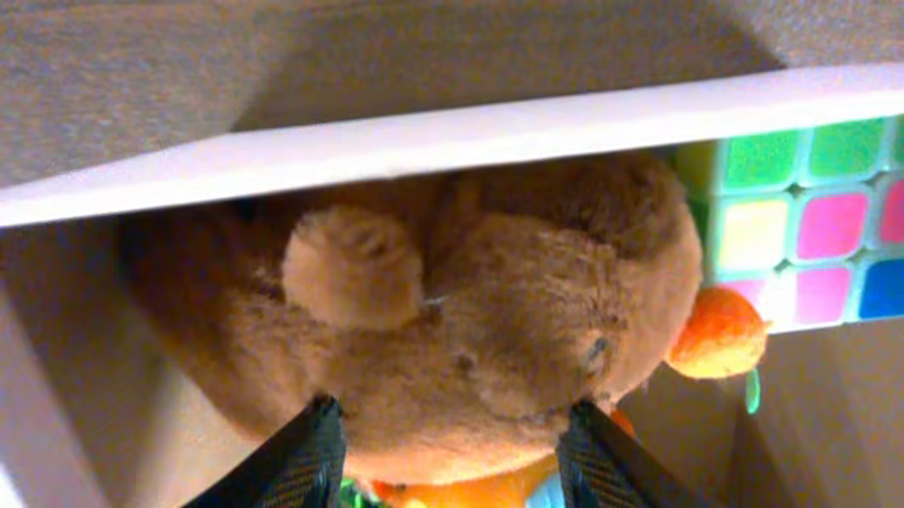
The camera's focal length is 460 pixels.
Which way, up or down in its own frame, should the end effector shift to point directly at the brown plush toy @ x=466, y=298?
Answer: Up.
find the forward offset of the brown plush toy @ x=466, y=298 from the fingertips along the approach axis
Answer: 0.6 centimetres.
